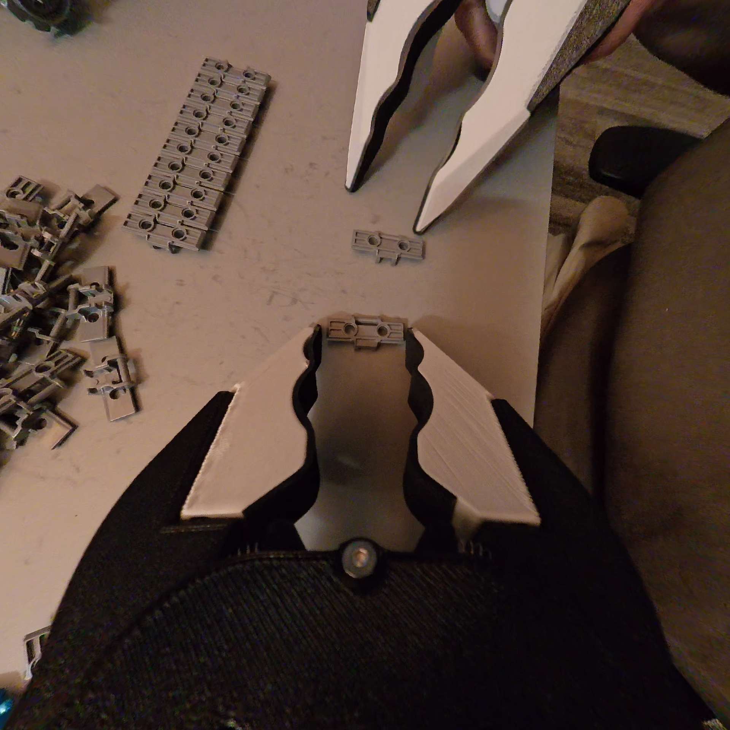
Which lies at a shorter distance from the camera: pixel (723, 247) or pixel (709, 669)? pixel (709, 669)
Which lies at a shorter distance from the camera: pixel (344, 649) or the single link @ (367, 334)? pixel (344, 649)
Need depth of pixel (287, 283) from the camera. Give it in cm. 15.8
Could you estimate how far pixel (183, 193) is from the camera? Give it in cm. 15.6
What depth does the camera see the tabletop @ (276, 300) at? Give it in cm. 15.5
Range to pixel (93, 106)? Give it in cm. 17.0
